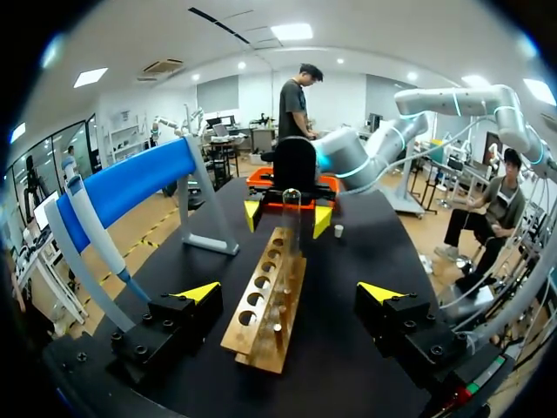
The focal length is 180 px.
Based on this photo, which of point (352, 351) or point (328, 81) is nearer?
point (352, 351)

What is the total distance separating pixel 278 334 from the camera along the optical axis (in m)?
0.198

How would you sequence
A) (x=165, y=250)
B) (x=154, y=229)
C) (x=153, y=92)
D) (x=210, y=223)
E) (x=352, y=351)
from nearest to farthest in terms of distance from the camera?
1. (x=352, y=351)
2. (x=165, y=250)
3. (x=210, y=223)
4. (x=154, y=229)
5. (x=153, y=92)

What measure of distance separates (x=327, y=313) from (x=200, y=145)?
2.913m

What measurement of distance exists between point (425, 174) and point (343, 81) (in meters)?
3.360

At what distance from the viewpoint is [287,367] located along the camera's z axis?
0.662ft

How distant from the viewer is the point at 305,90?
423.4cm

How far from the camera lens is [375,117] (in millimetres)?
4167

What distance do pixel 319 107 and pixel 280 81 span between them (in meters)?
1.365

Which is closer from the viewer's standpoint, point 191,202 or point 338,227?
point 338,227

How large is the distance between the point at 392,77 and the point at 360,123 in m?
1.818

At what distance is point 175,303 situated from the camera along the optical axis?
0.066 meters

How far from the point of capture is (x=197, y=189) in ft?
8.394

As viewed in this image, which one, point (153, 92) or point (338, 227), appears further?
point (153, 92)

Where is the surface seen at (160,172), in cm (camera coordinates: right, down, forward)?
(-19.9, -7.1, 23.4)

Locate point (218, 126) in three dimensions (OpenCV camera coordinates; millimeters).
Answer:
(-1004, -1321, 2309)

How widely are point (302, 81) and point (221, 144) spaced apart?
1.254m

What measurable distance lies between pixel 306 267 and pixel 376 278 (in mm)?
153

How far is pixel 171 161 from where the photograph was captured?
25.5 centimetres

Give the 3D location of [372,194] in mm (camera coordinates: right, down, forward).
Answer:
(353, -97, 704)

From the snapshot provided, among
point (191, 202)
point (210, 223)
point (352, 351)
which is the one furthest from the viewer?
point (191, 202)

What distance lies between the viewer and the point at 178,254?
402 millimetres

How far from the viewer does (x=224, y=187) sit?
75.0 centimetres
